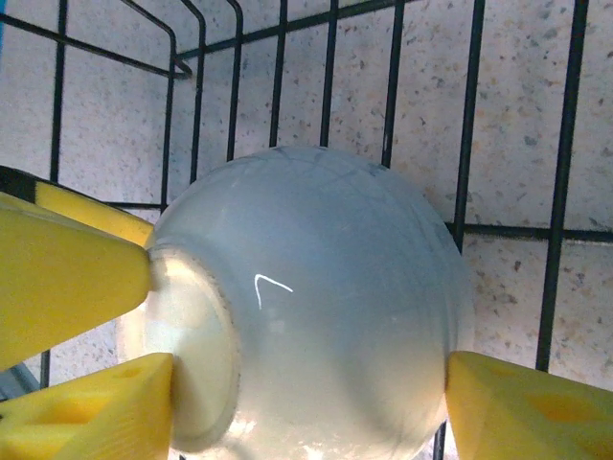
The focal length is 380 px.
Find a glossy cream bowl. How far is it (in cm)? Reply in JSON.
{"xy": [309, 306], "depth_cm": 7.8}
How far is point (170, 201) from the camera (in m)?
0.23
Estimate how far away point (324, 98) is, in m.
0.17
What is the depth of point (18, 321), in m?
0.07
